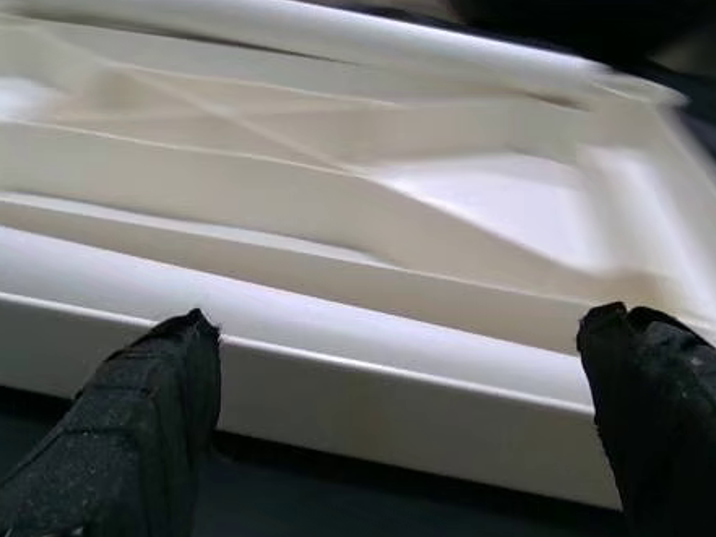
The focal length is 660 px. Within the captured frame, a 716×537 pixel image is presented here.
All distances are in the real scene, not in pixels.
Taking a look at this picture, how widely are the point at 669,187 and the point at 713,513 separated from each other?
30.5 cm

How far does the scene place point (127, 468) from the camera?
0.216ft

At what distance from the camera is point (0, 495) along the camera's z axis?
62 mm

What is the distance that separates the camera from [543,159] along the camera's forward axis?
41.9 cm

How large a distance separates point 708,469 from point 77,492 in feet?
0.208

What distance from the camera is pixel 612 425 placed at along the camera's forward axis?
92mm

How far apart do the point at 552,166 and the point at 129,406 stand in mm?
374

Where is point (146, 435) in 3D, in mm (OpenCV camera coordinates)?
(-23, 18, 72)

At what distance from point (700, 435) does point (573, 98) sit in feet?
1.255

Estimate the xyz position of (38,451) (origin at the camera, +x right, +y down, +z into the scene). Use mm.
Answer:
(-32, 19, 67)

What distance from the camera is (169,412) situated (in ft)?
0.264

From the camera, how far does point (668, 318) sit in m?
0.089

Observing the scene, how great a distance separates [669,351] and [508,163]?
1.113ft

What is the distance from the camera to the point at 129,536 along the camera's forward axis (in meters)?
0.066

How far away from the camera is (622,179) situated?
35.6 cm

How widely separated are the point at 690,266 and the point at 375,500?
17.6cm

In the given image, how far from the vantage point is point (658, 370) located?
81 mm

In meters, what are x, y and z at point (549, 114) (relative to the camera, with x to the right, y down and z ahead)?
(0.120, -0.097, 0.422)
